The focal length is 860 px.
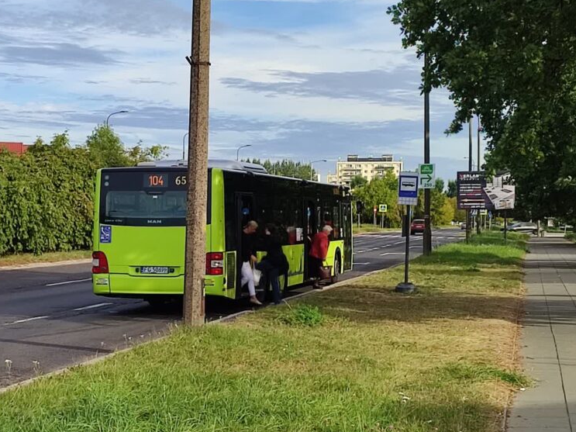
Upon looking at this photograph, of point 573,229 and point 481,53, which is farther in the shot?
point 573,229

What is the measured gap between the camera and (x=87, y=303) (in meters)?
17.1

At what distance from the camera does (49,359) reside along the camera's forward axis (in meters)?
10.2

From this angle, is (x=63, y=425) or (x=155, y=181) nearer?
(x=63, y=425)

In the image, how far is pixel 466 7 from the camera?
507 inches

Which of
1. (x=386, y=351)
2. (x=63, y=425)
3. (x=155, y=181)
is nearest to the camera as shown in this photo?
(x=63, y=425)

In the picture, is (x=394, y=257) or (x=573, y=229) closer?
(x=394, y=257)

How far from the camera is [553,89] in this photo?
13183mm

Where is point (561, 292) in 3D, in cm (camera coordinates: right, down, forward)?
(645, 181, 2017)

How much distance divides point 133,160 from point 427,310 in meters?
38.0

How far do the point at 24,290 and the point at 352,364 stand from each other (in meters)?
13.0

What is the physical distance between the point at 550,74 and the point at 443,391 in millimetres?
7242

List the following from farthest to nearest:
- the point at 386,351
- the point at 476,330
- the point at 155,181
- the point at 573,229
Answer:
1. the point at 573,229
2. the point at 155,181
3. the point at 476,330
4. the point at 386,351

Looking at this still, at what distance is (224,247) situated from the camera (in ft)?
48.6

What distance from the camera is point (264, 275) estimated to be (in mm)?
16318

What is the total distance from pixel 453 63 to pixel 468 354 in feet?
15.3

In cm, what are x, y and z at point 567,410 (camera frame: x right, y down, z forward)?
(234, 163, 715)

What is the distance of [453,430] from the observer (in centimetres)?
620

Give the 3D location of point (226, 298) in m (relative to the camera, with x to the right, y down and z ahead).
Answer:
(-1.07, 1.43, 15.03)

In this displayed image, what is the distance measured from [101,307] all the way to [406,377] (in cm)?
944

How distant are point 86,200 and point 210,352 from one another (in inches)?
1127

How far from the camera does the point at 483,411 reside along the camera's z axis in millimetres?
6977

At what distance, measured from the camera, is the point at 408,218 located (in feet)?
70.7
